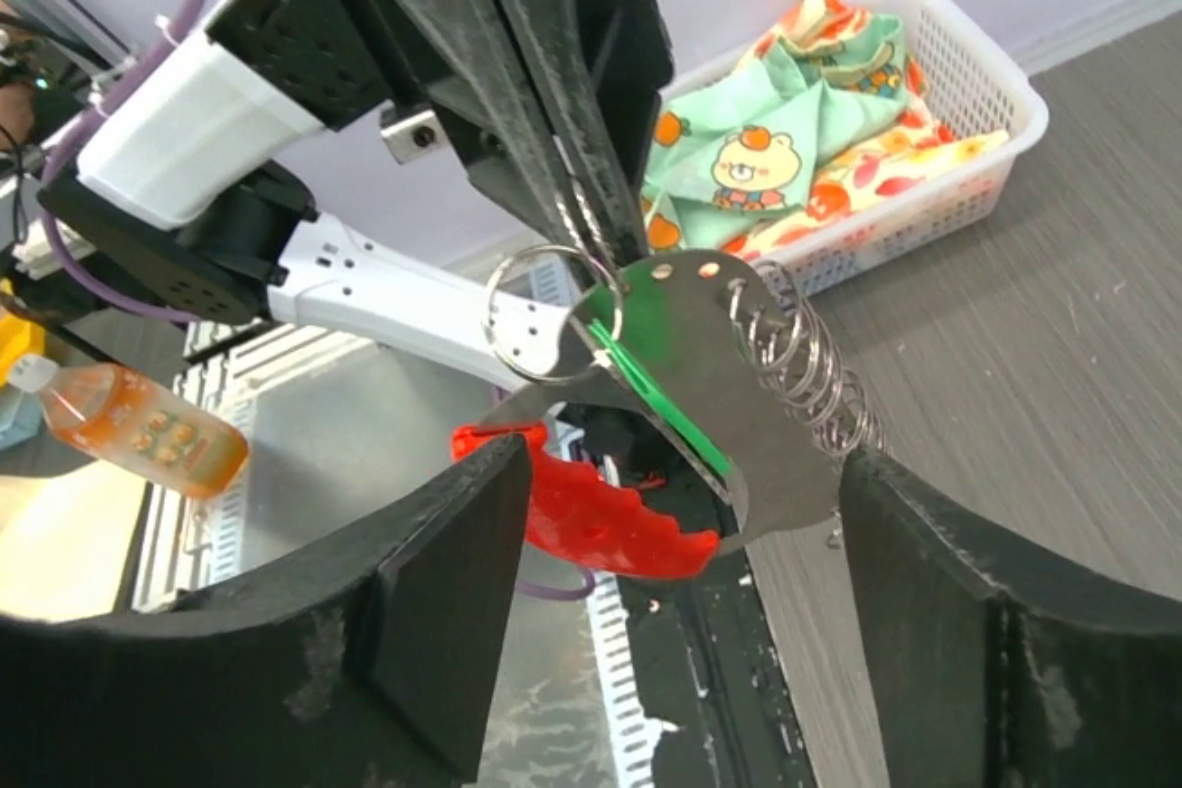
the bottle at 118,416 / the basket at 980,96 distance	0.782m.
